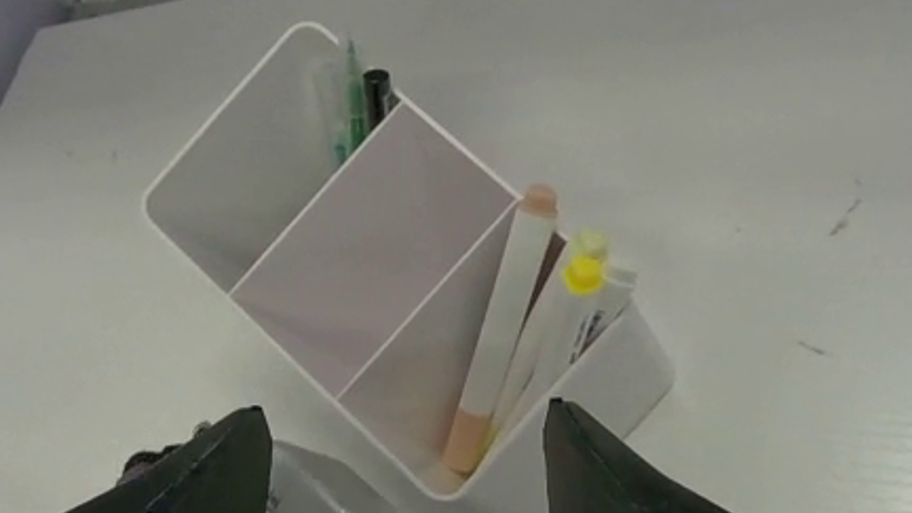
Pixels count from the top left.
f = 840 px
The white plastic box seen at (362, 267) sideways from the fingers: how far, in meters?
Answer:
0.022 m left
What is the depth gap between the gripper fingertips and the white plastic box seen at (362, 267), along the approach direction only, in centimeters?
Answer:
14.2 cm
